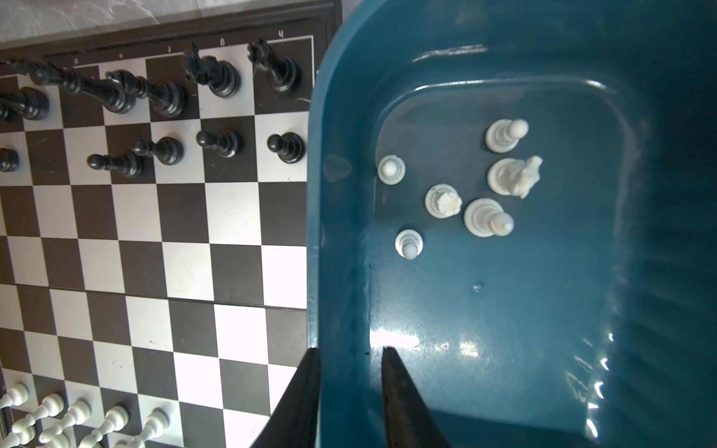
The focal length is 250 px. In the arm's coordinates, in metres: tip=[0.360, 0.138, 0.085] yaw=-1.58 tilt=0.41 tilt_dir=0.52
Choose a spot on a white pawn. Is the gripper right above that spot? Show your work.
White pawn: at (506, 131)
Going straight down, the gripper lands at: (370, 291)
Gap right in the picture: about 0.067 m
Gap up in the picture: about 0.086 m
Picture right, in the arm's axes = (cos(yaw), sin(yaw)) = (cos(-1.58), sin(-1.58)) = (-0.009, -1.000)
Picture up, in the arm's axes = (-sin(yaw), cos(yaw)) = (1.000, -0.009)
Move = gap right * picture right + gap up * picture up = 0.067 * (-0.009, -1.000) + 0.086 * (1.000, -0.009) = (0.085, -0.068) m
Goal = tip + move = (0.360, 0.138) + (0.085, -0.068) = (0.445, 0.070) m
Length of the move = sqrt(0.085^2 + (-0.068)^2) = 0.109 m
Lined up (within 0.02 m)? 0.109 >= 0.02, so no
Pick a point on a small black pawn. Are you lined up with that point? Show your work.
Small black pawn: at (287, 145)
Going straight down, the gripper lands at: (370, 291)
Gap right in the picture: about -0.039 m
Gap up in the picture: about 0.081 m
Picture right, in the arm's axes = (cos(yaw), sin(yaw)) = (cos(-1.58), sin(-1.58)) = (-0.009, -1.000)
Picture up, in the arm's axes = (-sin(yaw), cos(yaw)) = (1.000, -0.009)
Move = gap right * picture right + gap up * picture up = -0.039 * (-0.009, -1.000) + 0.081 * (1.000, -0.009) = (0.081, 0.038) m
Goal = tip + move = (0.360, 0.138) + (0.081, 0.038) = (0.441, 0.176) m
Length of the move = sqrt(0.081^2 + 0.038^2) = 0.089 m
Lined up (within 0.02 m)? 0.089 >= 0.02, so no
